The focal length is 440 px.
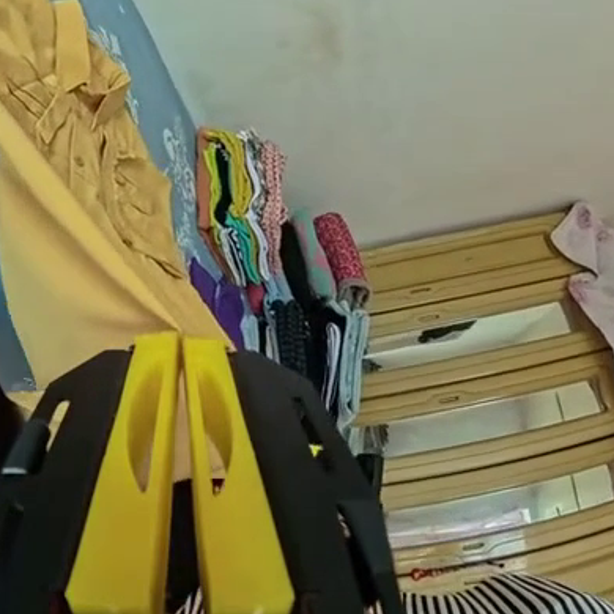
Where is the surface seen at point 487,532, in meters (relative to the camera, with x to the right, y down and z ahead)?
(1.235, 1.373, 2.576)

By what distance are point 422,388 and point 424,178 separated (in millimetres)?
1402

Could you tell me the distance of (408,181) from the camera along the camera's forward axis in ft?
9.91

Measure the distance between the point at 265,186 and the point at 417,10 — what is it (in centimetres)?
119.1

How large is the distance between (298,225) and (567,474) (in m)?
2.38

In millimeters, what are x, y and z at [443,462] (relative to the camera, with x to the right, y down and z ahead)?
(936, 978, 2817)

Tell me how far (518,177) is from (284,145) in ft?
5.89

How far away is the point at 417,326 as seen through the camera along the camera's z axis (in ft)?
10.45

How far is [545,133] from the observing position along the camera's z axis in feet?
9.11

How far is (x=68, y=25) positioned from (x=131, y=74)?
0.55 metres

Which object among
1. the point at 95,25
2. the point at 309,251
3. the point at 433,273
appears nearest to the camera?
the point at 95,25

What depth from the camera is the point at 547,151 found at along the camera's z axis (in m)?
2.94

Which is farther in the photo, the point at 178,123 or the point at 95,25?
the point at 178,123

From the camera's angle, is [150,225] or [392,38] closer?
[150,225]

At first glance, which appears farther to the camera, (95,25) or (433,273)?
(433,273)

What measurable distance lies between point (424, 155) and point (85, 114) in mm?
2322

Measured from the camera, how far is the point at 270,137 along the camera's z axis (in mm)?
2449

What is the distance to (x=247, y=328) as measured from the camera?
7.354 ft

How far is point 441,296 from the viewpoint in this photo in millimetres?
3254

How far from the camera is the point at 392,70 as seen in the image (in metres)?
2.22

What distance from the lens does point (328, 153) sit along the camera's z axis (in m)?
2.66

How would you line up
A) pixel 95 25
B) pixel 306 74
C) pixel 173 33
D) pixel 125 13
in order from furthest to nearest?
pixel 306 74
pixel 173 33
pixel 125 13
pixel 95 25

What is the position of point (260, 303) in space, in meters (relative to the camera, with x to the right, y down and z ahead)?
(-0.261, -0.025, 2.534)
